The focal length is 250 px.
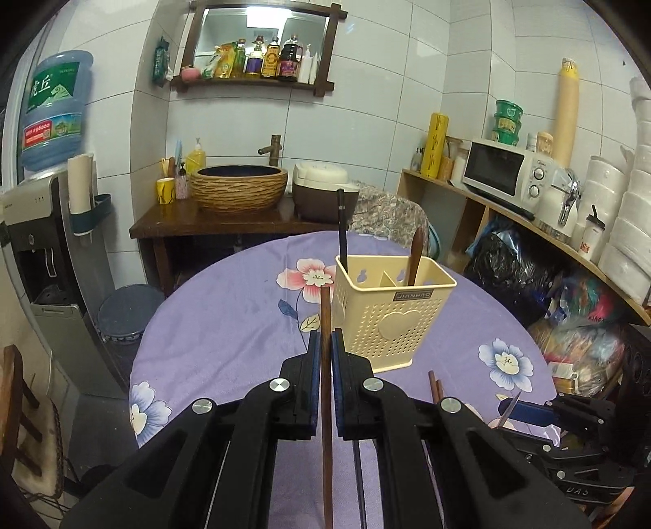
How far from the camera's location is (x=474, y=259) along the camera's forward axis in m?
0.840

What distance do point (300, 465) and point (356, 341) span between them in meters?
0.157

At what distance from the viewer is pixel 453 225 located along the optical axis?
3.922ft

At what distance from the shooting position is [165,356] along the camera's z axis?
283 mm

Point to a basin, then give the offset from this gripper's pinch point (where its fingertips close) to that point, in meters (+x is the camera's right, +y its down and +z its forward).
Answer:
[238,187], offset (-0.277, -0.304, 0.594)

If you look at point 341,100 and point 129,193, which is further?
point 341,100

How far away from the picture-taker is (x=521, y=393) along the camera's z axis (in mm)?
292

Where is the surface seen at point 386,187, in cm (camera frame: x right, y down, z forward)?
(34.4, -48.9, 134.2)

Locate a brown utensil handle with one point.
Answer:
(416, 254)

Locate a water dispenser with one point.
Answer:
[45, 244]

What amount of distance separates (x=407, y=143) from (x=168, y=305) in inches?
54.16

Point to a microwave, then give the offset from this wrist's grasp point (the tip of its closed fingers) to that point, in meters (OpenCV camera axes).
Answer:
[503,171], offset (0.723, -0.450, 0.640)

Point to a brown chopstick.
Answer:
[326,391]

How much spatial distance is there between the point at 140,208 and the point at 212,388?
808 mm

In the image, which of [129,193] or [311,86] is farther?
[311,86]

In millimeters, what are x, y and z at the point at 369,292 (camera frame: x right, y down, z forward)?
(42, 19, 238)

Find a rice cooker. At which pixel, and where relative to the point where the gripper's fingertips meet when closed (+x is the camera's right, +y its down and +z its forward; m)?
(322, 187), offset (-0.013, -0.301, 0.620)

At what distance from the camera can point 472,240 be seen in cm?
113.3

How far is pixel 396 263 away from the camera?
0.313m

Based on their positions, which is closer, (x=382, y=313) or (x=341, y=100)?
(x=382, y=313)

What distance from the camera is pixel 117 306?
64.5cm

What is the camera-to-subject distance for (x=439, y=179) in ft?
3.700

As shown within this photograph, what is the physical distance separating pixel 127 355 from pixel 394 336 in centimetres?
77.6
